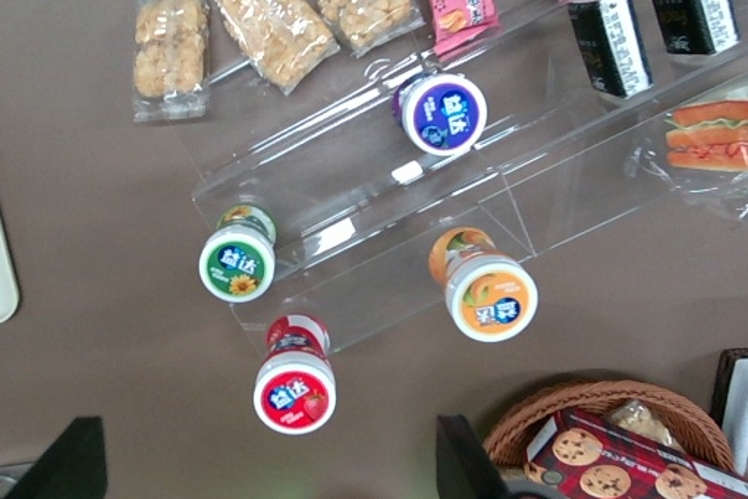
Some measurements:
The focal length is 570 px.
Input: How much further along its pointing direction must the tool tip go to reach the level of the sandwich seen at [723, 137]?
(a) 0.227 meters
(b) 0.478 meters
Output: a
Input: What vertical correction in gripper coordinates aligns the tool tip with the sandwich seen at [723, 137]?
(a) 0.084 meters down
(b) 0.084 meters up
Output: b
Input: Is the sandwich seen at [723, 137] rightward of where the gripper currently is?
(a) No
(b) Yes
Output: b
